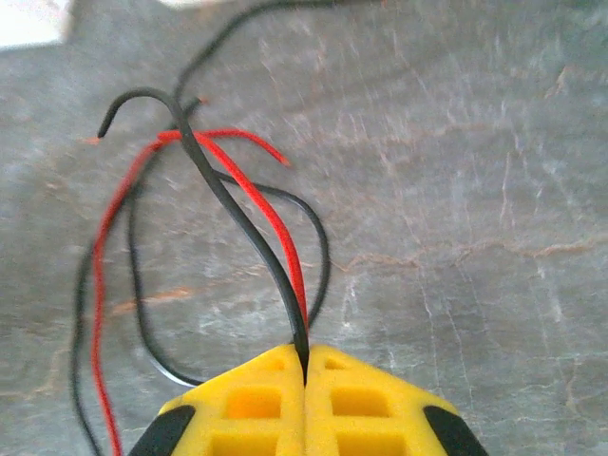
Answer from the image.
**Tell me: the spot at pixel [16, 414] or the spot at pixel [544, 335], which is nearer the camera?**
the spot at pixel [544, 335]

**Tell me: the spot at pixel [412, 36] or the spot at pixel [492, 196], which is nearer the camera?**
the spot at pixel [492, 196]

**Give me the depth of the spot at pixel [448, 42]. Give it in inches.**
6.6 in

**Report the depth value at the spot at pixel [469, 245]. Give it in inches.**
5.8 in

